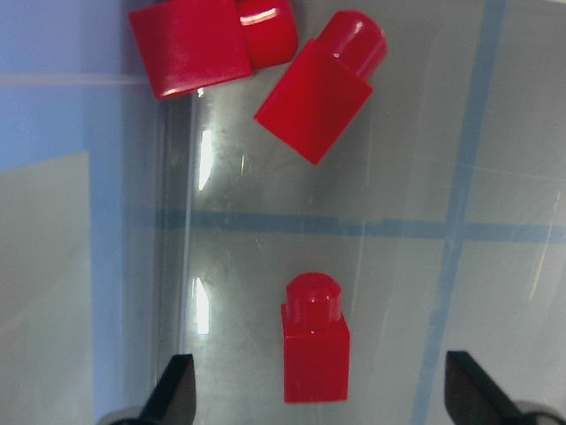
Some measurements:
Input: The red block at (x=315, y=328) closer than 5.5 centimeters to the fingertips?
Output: Yes
